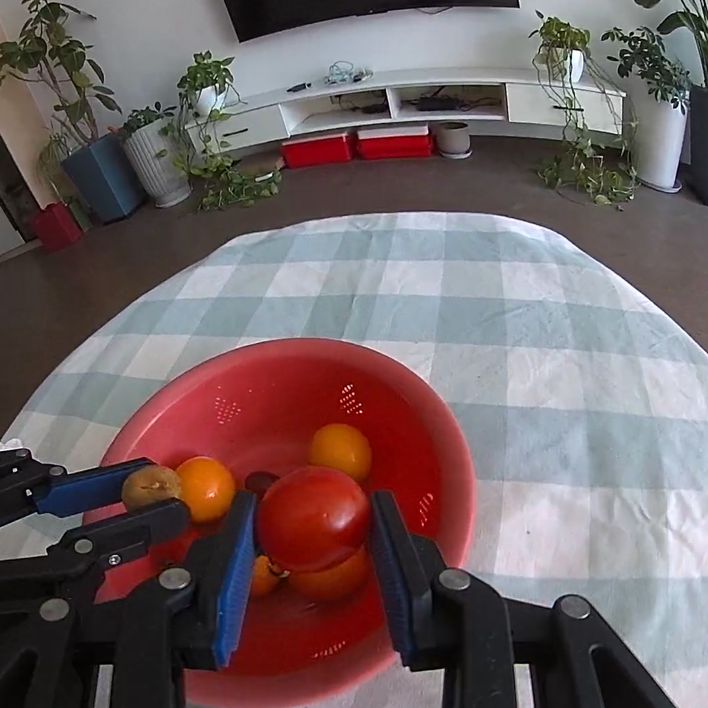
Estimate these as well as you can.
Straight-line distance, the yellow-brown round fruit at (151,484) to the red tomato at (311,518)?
roughly 9.1cm

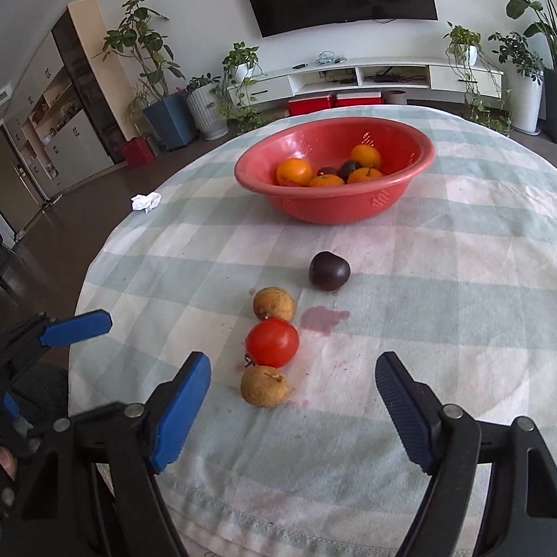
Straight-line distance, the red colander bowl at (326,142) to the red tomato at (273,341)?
roughly 26.9cm

